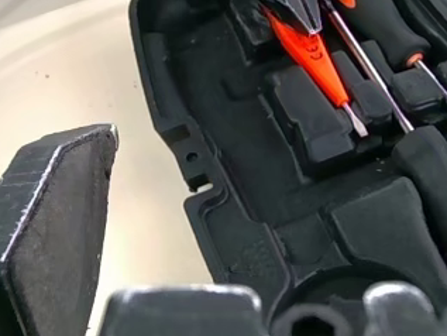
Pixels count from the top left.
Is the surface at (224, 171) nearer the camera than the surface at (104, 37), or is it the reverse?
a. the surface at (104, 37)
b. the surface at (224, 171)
b. the surface at (224, 171)
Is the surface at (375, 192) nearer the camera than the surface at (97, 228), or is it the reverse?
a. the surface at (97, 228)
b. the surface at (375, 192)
a. the surface at (97, 228)
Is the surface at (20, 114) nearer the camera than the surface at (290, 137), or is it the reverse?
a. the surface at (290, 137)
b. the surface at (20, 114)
a. the surface at (290, 137)
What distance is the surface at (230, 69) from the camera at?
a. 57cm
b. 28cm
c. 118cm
b. 28cm
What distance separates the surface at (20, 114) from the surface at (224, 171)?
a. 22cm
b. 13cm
b. 13cm
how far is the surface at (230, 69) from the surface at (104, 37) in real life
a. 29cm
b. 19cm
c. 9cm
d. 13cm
c. 9cm
